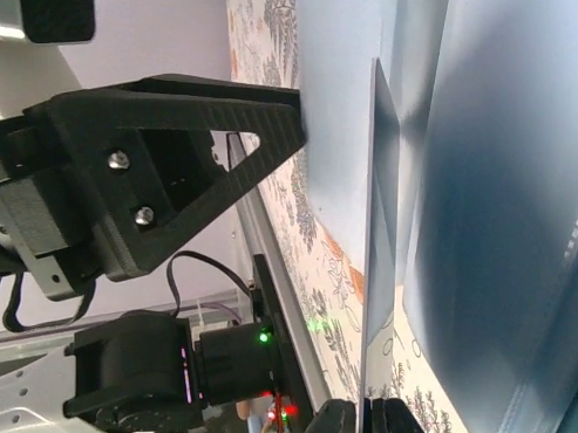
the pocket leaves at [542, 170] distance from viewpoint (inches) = 3.0
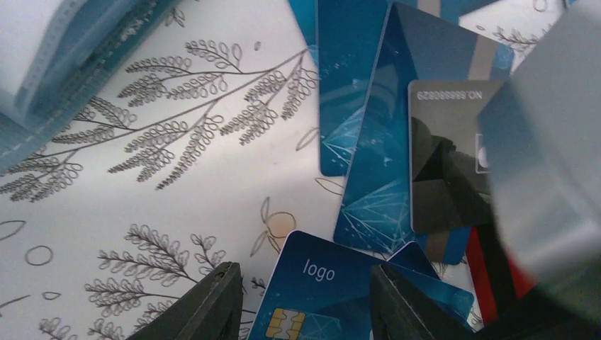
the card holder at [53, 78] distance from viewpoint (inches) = 2.9
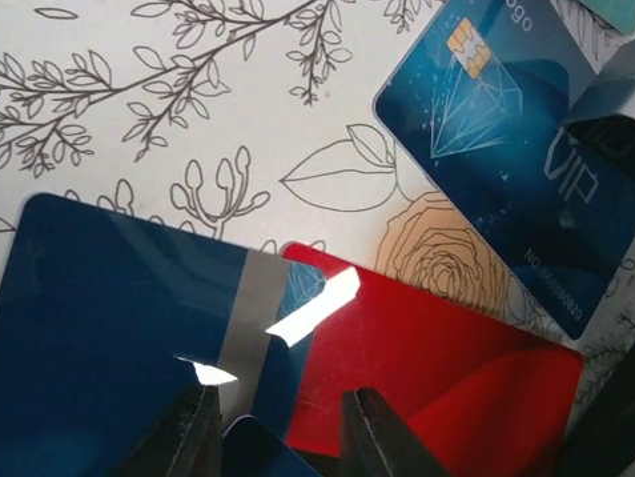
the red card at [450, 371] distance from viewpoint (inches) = 5.1
